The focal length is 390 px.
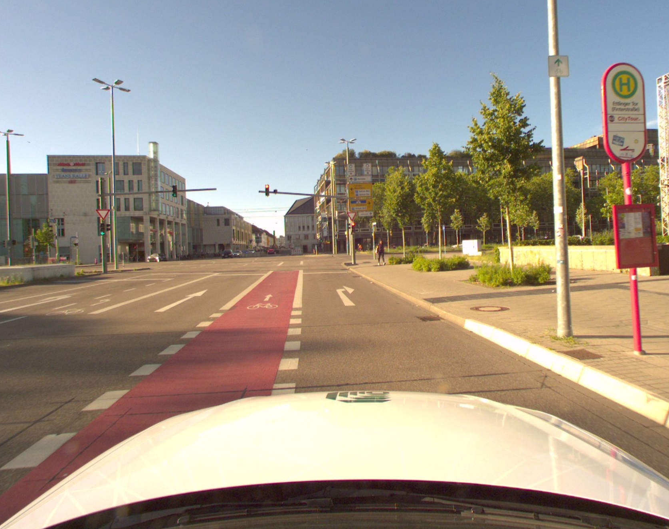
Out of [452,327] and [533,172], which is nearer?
[452,327]

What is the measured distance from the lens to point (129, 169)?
77.5 m

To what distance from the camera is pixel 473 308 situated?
8140 mm

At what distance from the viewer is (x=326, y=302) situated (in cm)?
1078

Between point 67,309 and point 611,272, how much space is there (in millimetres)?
16911

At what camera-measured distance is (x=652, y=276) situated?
11.3 metres

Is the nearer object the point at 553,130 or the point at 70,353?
the point at 553,130

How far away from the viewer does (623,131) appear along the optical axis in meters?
4.42

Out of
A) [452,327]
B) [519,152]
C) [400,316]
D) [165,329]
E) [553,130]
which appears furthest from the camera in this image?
[519,152]

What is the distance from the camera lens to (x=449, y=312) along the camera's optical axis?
7.93m

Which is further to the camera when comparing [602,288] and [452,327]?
[602,288]

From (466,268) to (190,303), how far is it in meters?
13.0

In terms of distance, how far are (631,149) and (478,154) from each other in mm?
9023

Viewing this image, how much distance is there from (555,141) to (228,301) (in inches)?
362

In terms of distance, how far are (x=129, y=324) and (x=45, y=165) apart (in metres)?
85.9

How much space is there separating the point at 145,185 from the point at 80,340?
80003 mm

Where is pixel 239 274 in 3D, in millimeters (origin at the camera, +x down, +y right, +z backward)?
(553, -5330, -22352)

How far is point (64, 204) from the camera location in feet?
250

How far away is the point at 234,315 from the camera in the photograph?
9099 millimetres

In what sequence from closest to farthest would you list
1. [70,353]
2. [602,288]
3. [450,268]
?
[70,353]
[602,288]
[450,268]

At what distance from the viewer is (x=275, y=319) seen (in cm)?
851

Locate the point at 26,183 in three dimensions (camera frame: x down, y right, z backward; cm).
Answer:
(-1514, -5787, -7532)

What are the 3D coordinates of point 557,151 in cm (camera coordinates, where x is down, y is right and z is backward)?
(-156, 311, -518)
